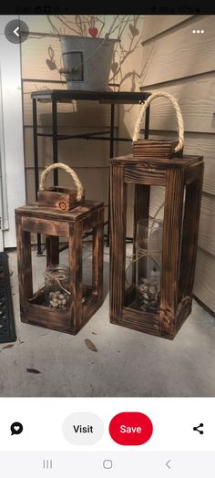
breadth of the galvanized metal bucket:
22 cm
the table leg seen at (36, 163) maximum length:
71 cm
camera range to the table leg seen at (36, 163):
271 cm
shallower of the wooden slat seen at (171, 248) and the galvanized metal bucket:
The wooden slat
